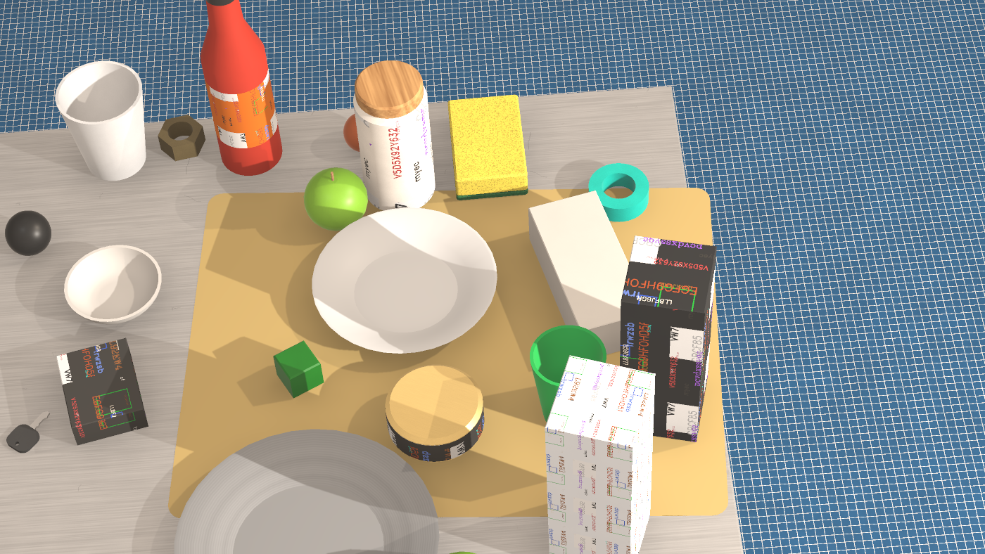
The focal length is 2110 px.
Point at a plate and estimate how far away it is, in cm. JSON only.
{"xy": [404, 280], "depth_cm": 194.8}
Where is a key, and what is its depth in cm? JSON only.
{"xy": [26, 435], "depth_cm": 185.8}
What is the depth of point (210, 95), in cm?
196.9
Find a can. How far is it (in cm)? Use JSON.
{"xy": [435, 413], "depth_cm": 181.7}
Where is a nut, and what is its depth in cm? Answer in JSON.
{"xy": [178, 130], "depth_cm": 207.0}
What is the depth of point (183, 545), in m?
1.76
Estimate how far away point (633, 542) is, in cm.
171.2
